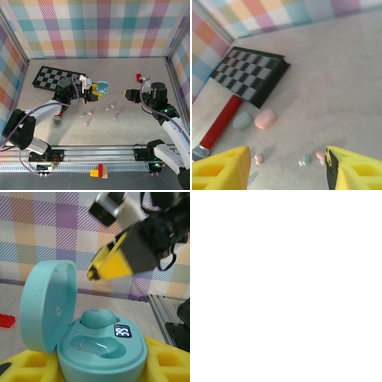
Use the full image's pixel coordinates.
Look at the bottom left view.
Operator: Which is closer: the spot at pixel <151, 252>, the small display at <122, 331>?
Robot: small display at <122, 331>
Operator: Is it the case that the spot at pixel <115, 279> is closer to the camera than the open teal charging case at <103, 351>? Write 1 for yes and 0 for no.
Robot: 0
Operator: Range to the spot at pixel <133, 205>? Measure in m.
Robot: 0.222
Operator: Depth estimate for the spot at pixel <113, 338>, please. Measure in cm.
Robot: 7.1
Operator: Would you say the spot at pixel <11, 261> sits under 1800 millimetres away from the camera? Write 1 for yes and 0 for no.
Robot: 1
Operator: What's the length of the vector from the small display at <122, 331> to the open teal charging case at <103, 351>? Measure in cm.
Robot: 1.5
